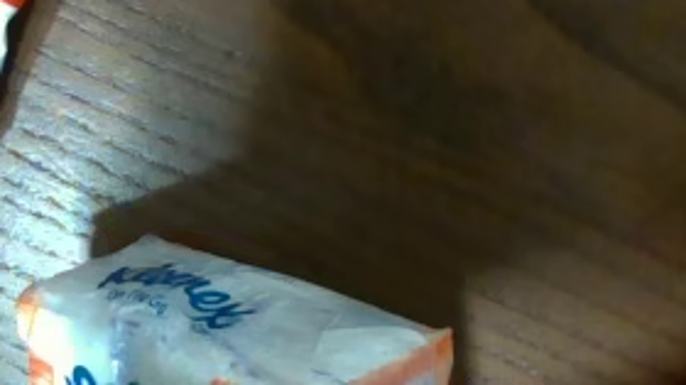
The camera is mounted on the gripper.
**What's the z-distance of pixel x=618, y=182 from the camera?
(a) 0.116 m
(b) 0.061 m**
(a)

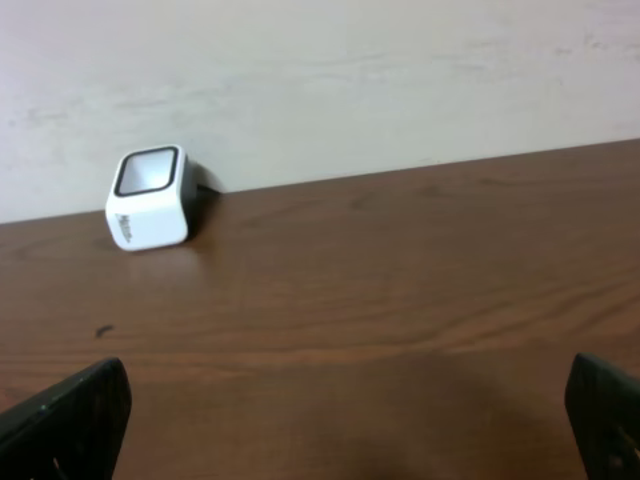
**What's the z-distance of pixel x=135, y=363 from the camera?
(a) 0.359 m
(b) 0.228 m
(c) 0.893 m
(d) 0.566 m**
(a)

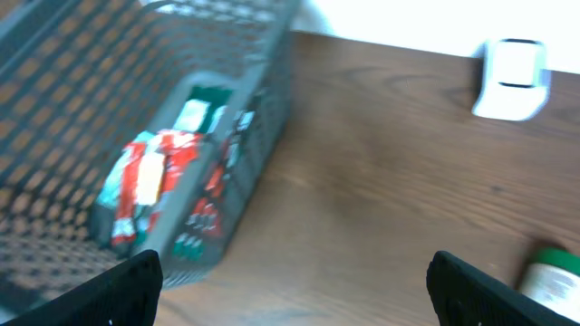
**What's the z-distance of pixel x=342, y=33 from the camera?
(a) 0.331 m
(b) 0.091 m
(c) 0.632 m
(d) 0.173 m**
(c)

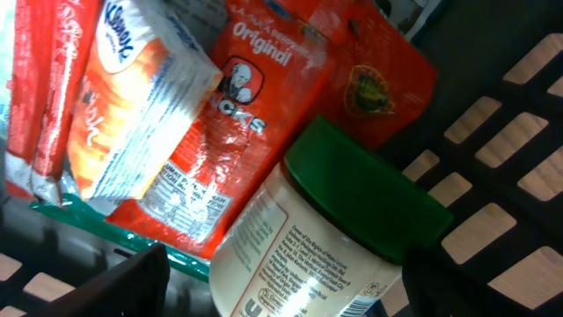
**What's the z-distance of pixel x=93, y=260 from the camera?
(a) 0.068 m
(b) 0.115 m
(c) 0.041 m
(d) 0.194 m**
(d)

